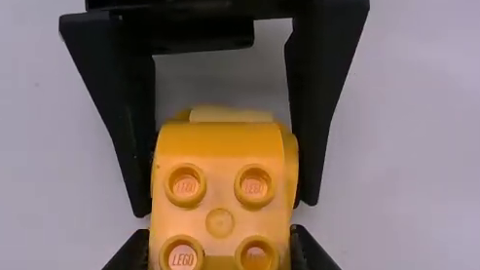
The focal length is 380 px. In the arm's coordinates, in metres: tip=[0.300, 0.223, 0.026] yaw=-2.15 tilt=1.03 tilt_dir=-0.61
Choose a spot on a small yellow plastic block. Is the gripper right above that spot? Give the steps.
Small yellow plastic block: pixel (226, 165)
Where the gripper would land: (218, 248)
Gap right in the image ≈ 0.001 m
Gap up in the image ≈ 0.016 m
Image right, in the arm's axes = (cos(yaw), sin(yaw)) = (cos(-2.15), sin(-2.15)) = (-0.547, -0.837)
Image up, in the arm's axes = (-sin(yaw), cos(yaw)) = (0.837, -0.547)
Move = gap right × image right + gap up × image up = 0.001 × (-0.547, -0.837) + 0.016 × (0.837, -0.547) = (0.013, -0.010) m
Target = tip + move = (0.300, 0.223) + (0.013, -0.010) = (0.313, 0.213) m
Distance to move = √(0.013² + (-0.010)²) = 0.016 m
Lined up (within 0.02 m)? 0.016 < 0.02, so yes
